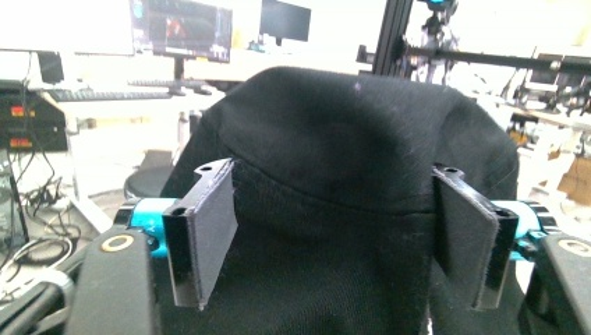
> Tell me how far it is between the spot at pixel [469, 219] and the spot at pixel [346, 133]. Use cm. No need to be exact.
The distance from the spot at pixel [469, 219] to the spot at pixel [346, 133] is 6 cm.
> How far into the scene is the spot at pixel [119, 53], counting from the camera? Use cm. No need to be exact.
The depth of the spot at pixel [119, 53] is 140 cm.
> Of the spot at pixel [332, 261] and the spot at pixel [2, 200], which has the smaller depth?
For the spot at pixel [332, 261] versus the spot at pixel [2, 200], closer to the camera is the spot at pixel [332, 261].
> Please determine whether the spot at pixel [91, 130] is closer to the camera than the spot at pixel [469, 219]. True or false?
False
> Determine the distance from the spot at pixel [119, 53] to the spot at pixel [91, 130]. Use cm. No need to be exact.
Going straight from the spot at pixel [119, 53] to the spot at pixel [91, 130] covers 41 cm.
